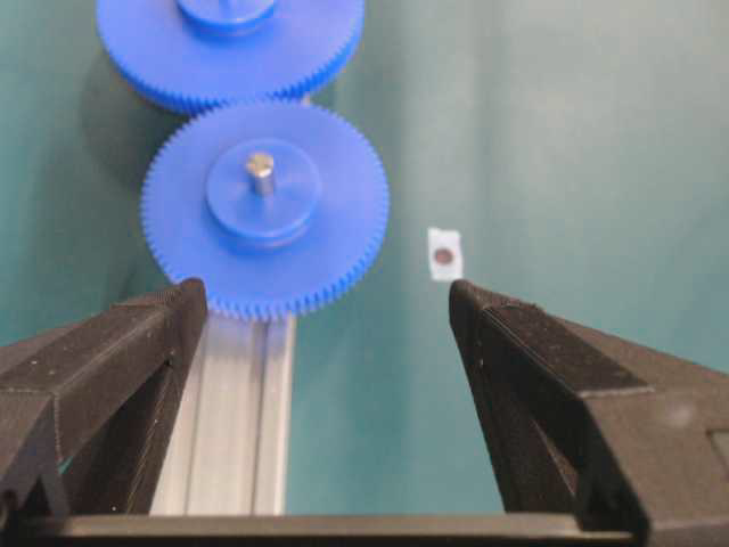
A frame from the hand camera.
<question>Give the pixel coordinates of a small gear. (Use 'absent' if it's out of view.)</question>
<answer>(330,229)</answer>
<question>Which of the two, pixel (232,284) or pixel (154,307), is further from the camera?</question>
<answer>pixel (232,284)</answer>
